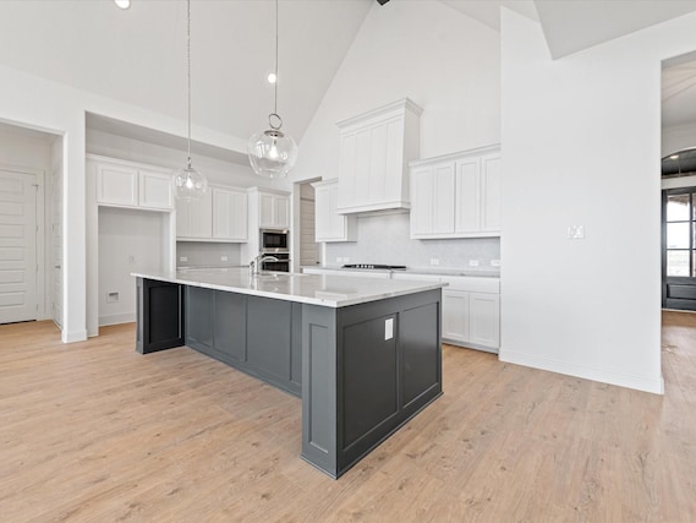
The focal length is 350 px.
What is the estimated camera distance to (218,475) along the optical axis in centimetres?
177

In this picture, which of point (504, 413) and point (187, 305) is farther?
point (187, 305)

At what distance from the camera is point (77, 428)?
7.27ft

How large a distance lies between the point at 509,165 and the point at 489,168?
0.56 meters

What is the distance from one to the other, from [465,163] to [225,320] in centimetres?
338

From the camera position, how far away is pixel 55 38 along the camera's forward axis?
12.5 ft

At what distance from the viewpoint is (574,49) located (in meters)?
3.16

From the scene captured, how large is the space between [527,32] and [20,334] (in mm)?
7195

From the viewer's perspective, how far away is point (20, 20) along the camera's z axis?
3.57 m

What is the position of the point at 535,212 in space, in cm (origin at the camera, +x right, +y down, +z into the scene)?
(184, -48, 346)

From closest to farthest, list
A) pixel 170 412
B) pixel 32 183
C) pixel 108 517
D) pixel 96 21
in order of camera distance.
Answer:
pixel 108 517
pixel 170 412
pixel 96 21
pixel 32 183

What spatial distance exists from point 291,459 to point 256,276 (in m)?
1.92

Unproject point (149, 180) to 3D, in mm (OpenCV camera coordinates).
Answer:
(-3066, -1247, 5238)

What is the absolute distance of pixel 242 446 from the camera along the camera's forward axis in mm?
2047

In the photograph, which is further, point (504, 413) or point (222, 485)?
point (504, 413)

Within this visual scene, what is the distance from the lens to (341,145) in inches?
221

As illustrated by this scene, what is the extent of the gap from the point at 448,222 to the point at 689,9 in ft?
8.70

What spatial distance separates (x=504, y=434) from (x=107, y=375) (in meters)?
3.38

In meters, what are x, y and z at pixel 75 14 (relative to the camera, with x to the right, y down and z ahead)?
(-3.05, -2.76, 3.76)

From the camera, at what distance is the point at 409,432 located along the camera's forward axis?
2.23m

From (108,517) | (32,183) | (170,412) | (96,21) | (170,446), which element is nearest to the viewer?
(108,517)

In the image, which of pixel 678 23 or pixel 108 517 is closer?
pixel 108 517

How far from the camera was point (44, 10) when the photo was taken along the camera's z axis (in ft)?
11.8
